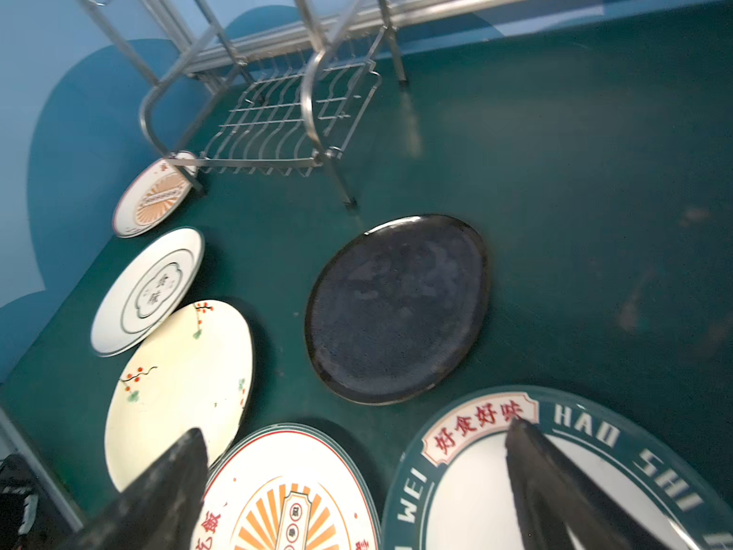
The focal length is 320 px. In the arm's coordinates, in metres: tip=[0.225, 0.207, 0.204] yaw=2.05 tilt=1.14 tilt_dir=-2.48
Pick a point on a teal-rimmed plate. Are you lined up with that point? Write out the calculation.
Teal-rimmed plate: at (451, 525)
Going straight down, the gripper lands at: (437, 480)
Error right in the image ≈ 0.005 m
Error up in the image ≈ -0.024 m
Image right, in the arm's axes = (cos(yaw), sin(yaw)) = (cos(2.05), sin(2.05)) = (-0.461, 0.887)
Image up, in the arm's axes = (-sin(yaw), cos(yaw)) = (-0.887, -0.461)
Move = error right · image right + error up · image up = 0.005 · (-0.461, 0.887) + (-0.024) · (-0.887, -0.461) = (0.019, 0.015) m
Target = tip + move = (0.225, 0.207) + (0.019, 0.015) = (0.244, 0.222) m
Length of the move = √(0.019² + 0.015²) = 0.024 m
Lined up (within 0.02 m)? 0.024 ≥ 0.02, so no
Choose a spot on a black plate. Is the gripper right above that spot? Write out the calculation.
Black plate: at (397, 302)
Going straight down, the gripper lands at: (437, 480)
Error right in the image ≈ -0.014 m
Error up in the image ≈ 0.138 m
Image right, in the arm's axes = (cos(yaw), sin(yaw)) = (cos(2.05), sin(2.05)) = (-0.461, 0.887)
Image up, in the arm's axes = (-sin(yaw), cos(yaw)) = (-0.887, -0.461)
Move = error right · image right + error up · image up = -0.014 · (-0.461, 0.887) + 0.138 · (-0.887, -0.461) = (-0.116, -0.076) m
Target = tip + move = (0.225, 0.207) + (-0.116, -0.076) = (0.109, 0.131) m
Length of the move = √((-0.116)² + (-0.076)²) = 0.139 m
Lined up (within 0.02 m)? 0.139 ≥ 0.02, so no
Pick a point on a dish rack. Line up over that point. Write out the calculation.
Dish rack: at (309, 79)
Going straight down, the gripper lands at: (437, 480)
Error right in the image ≈ -0.051 m
Error up in the image ≈ 0.309 m
Image right, in the arm's axes = (cos(yaw), sin(yaw)) = (cos(2.05), sin(2.05)) = (-0.461, 0.887)
Image up, in the arm's axes = (-sin(yaw), cos(yaw)) = (-0.887, -0.461)
Move = error right · image right + error up · image up = -0.051 · (-0.461, 0.887) + 0.309 · (-0.887, -0.461) = (-0.251, -0.188) m
Target = tip + move = (0.225, 0.207) + (-0.251, -0.188) = (-0.026, 0.019) m
Length of the move = √((-0.251)² + (-0.188)²) = 0.314 m
Lined up before moving (within 0.02 m)? 0.314 ≥ 0.02, so no
